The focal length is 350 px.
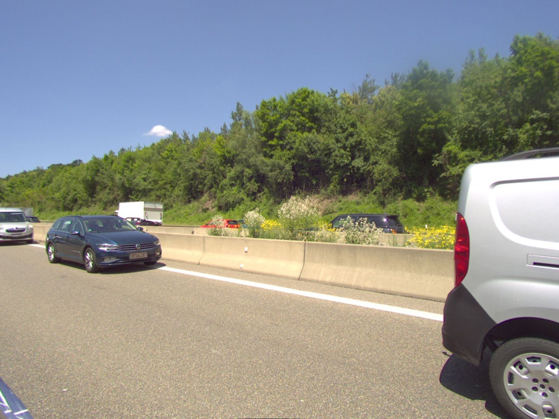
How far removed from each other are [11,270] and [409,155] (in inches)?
1490

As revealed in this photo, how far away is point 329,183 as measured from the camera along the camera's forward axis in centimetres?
4303

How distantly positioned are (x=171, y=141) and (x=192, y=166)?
75.3 ft

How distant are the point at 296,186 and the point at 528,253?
4653 centimetres

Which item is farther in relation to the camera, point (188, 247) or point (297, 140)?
point (297, 140)

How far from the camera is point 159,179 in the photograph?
211ft

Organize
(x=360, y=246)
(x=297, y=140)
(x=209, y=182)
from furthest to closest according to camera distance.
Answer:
(x=209, y=182) → (x=297, y=140) → (x=360, y=246)

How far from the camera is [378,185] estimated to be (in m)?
38.0

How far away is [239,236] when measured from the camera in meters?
10.9

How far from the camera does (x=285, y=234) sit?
31.4 ft

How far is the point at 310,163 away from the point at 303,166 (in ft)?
3.73

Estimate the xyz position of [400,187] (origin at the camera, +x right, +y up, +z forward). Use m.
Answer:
(13.04, 2.32, 38.07)

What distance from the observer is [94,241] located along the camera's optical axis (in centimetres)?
872

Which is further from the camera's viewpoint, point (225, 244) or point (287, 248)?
point (225, 244)

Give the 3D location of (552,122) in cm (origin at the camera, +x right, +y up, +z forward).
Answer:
(2256, 698, 2949)

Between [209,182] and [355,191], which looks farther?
[209,182]

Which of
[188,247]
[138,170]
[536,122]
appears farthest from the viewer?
[138,170]

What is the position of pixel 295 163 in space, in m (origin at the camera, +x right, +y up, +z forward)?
(2.04, 5.70, 44.37)

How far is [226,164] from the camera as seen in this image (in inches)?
2106

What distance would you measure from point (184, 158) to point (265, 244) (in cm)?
5804

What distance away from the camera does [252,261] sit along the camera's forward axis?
8.54 m

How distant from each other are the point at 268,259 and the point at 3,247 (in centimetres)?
1490

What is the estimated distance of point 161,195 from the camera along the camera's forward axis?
6213 cm
